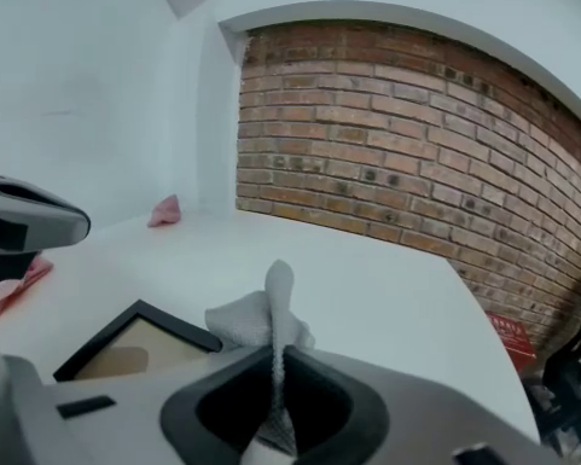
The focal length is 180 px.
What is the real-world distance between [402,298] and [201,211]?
52.4cm

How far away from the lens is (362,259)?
32.3 cm

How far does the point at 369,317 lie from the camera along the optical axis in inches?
7.30

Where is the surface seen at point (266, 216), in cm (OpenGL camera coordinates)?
(-6.7, 4.4, -50.4)

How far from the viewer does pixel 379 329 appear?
0.556ft

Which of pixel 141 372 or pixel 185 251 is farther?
pixel 185 251

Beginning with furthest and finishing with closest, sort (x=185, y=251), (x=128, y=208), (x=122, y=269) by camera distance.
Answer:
(x=128, y=208), (x=185, y=251), (x=122, y=269)

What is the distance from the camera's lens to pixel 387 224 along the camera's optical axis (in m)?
0.60

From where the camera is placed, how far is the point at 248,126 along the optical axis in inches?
25.82

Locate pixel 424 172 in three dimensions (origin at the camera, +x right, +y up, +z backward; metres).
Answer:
(0.433, 0.205, -0.518)

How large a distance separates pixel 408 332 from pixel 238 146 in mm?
774

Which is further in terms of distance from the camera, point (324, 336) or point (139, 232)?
point (139, 232)

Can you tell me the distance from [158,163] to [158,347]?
656 millimetres

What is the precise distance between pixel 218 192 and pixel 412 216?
2.322ft

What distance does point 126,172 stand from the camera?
0.43 metres

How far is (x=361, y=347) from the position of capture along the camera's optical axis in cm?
14.7

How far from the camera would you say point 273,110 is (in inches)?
24.04

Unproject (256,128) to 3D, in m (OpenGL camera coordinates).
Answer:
(-0.123, 0.399, -0.649)

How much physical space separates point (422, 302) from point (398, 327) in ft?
0.27

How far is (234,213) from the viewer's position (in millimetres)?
507

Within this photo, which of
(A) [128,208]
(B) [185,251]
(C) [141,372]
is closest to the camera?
(C) [141,372]

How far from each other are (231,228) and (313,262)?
0.20m
